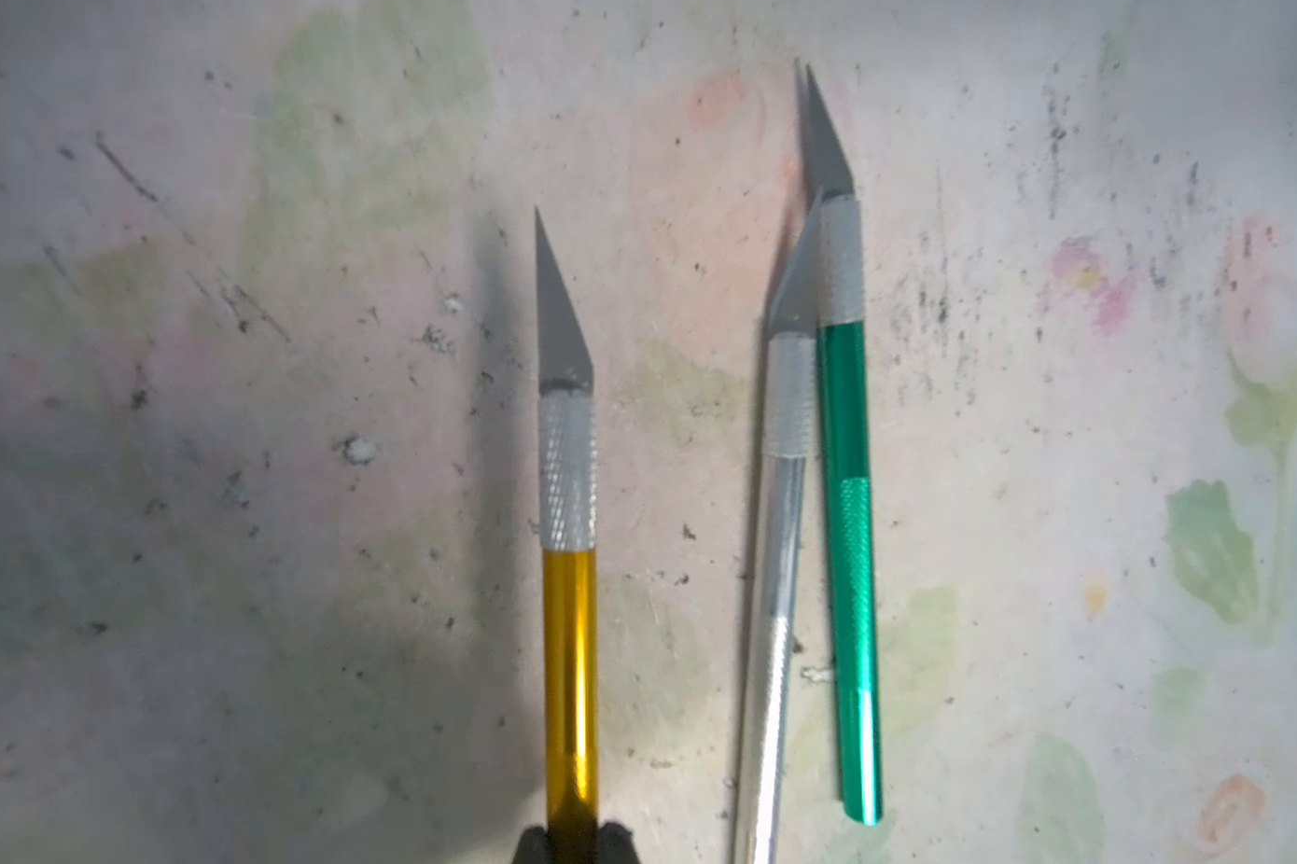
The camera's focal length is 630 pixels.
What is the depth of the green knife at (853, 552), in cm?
11.0
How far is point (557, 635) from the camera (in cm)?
8.7
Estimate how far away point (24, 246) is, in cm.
7.6
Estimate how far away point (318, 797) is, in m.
0.095
